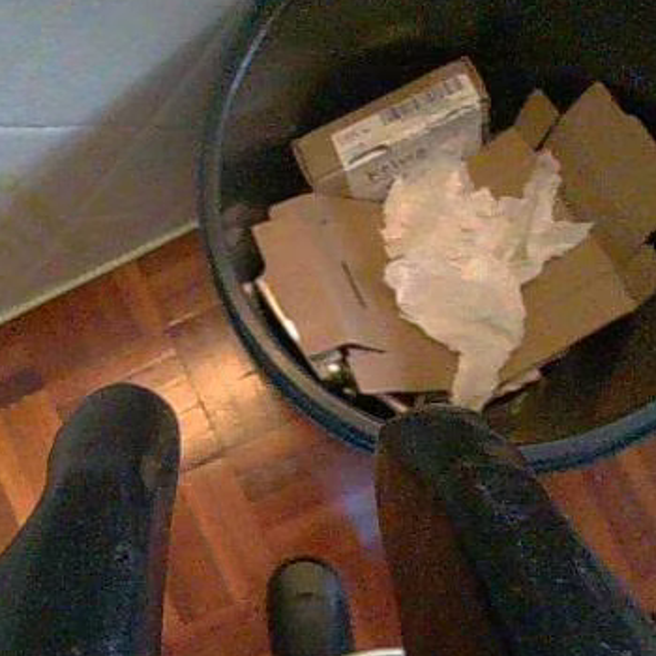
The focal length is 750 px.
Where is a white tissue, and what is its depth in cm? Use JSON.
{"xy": [465, 246], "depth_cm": 48.5}
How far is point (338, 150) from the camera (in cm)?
49.3
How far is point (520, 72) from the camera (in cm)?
47.4
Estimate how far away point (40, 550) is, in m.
0.066
